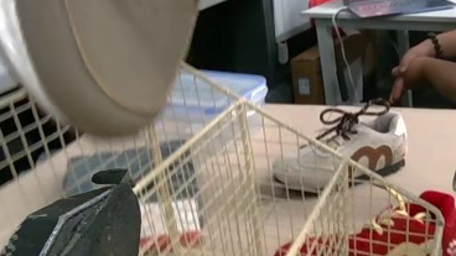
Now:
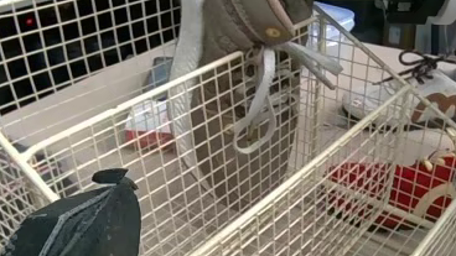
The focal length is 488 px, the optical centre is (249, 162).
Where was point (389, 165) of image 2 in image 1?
[341, 236]
